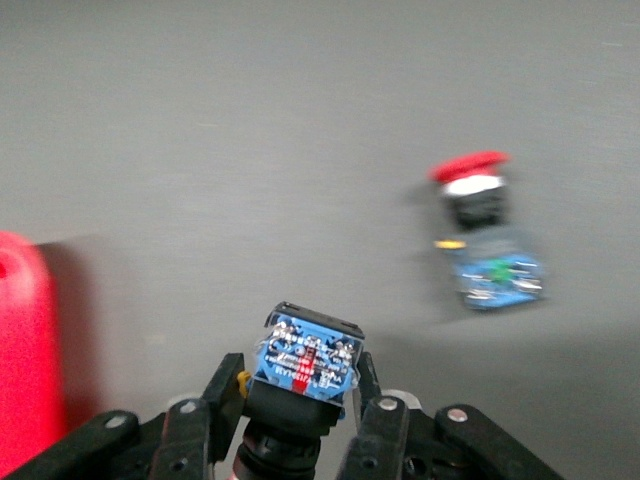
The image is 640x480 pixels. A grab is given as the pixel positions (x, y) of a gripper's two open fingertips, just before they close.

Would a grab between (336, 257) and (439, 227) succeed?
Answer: No

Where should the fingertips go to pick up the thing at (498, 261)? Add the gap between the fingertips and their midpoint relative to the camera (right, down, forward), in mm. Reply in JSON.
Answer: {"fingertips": [[421, 250], [531, 220]], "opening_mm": 61, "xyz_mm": [84, -5, 213]}

